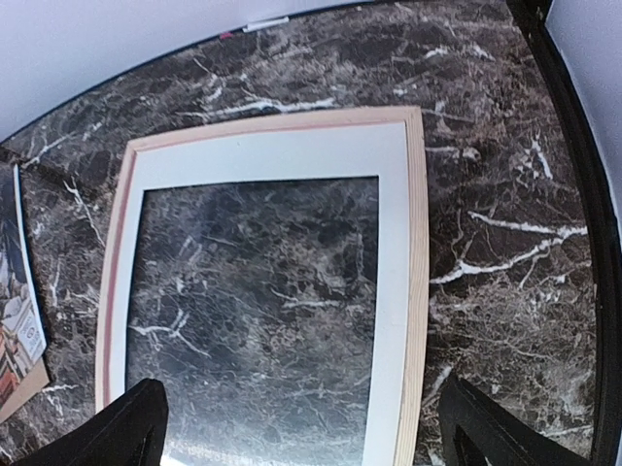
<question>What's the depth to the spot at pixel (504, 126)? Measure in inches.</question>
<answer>Close to 10.2 inches.</answer>
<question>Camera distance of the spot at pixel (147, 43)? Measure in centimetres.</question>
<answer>Somewhere near 40.9 centimetres.</answer>
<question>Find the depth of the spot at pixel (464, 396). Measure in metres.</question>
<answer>I'd say 0.079 metres.</answer>
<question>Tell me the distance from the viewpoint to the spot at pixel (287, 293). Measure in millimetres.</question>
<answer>I'd estimate 283 millimetres.</answer>
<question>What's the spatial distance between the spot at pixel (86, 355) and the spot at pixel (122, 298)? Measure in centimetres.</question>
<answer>Somewhere around 11.1 centimetres.</answer>
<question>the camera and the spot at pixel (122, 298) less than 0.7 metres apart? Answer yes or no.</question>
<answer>Yes.</answer>
